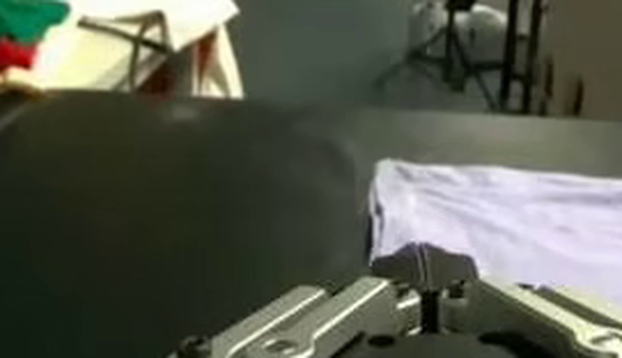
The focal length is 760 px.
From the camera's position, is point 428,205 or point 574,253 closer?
point 574,253

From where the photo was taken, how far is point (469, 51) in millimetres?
3717

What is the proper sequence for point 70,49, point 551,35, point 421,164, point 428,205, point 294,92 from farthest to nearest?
point 294,92 → point 551,35 → point 70,49 → point 421,164 → point 428,205

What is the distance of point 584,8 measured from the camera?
160.0cm

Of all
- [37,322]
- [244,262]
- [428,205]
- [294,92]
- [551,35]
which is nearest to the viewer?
[37,322]

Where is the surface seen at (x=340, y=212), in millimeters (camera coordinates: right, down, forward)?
(18, 19, 447)

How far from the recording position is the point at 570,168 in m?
0.513

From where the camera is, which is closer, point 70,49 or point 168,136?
point 168,136

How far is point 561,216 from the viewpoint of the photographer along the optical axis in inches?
17.39

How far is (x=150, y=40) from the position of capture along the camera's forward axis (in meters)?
0.781

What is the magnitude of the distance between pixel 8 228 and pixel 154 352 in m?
0.139

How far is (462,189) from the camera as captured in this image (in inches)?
18.42

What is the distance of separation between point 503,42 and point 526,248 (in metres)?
3.087

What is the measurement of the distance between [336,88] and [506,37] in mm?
934

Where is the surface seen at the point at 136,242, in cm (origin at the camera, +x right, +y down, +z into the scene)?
(-8.9, 3.1, 41.0)

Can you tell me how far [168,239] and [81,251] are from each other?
1.68 inches

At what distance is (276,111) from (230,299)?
10.24 inches

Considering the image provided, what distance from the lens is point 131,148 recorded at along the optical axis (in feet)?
1.724

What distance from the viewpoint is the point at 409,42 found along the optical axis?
4.009m

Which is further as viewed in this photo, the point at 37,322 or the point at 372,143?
the point at 372,143

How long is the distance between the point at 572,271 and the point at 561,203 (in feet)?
0.276

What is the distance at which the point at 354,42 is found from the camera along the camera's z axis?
13.501ft

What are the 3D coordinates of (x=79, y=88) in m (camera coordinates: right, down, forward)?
(-0.187, -0.075, 0.632)
